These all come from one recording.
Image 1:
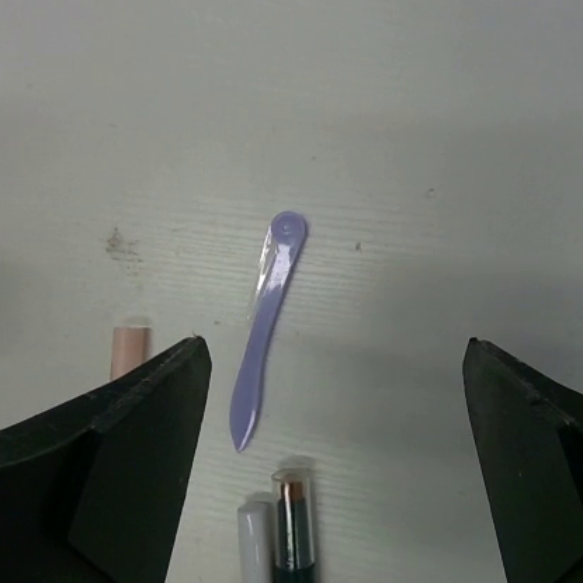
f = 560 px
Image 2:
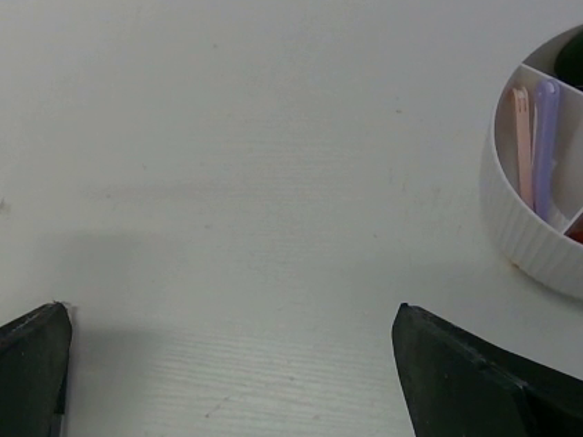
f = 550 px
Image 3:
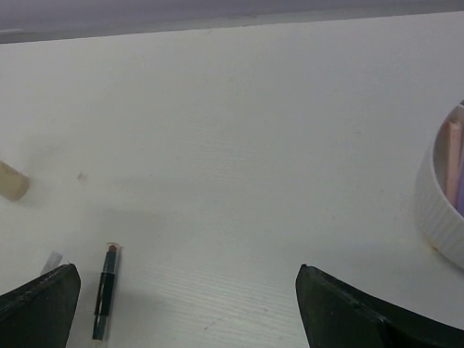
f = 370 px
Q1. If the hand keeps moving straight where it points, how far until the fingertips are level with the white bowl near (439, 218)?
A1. 4.0 inches

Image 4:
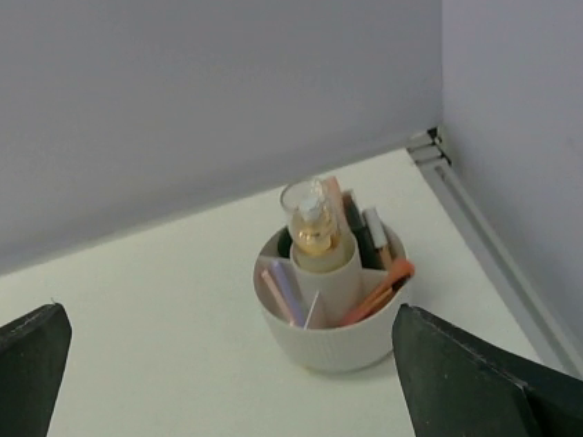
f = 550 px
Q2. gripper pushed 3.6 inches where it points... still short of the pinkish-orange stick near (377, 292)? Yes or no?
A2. yes

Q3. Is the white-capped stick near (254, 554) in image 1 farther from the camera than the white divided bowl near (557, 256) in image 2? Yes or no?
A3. no

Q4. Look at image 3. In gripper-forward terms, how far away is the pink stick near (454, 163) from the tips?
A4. 5.3 inches

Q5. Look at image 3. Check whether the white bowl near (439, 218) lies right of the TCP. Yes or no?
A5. yes

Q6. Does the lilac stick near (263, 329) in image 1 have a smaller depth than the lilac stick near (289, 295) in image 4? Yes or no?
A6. yes

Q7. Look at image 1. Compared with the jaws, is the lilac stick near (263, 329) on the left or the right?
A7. left

